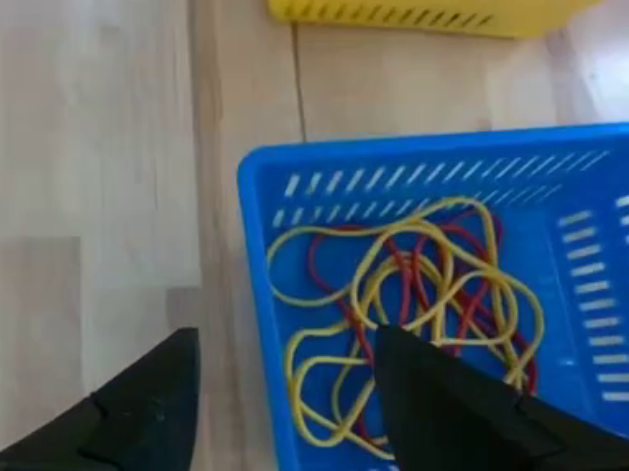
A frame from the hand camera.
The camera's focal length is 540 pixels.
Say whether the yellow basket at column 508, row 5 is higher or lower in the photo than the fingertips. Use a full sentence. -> The yellow basket at column 508, row 5 is higher in the photo.
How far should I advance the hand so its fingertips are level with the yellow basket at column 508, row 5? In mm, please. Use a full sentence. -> Depth-wise, along the approach, the yellow basket at column 508, row 5 lies in front of the fingers by 142 mm.
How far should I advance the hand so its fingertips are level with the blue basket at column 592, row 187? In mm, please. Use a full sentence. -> Depth-wise, along the approach, the blue basket at column 592, row 187 lies in front of the fingers by 104 mm.
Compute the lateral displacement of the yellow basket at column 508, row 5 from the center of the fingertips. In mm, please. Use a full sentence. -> The lateral move that lines the hand up with the yellow basket at column 508, row 5 is 93 mm right.
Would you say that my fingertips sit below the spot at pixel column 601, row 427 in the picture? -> No.
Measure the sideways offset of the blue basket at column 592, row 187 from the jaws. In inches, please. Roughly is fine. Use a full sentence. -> The lateral move that lines the hand up with the blue basket at column 592, row 187 is 5 in right.
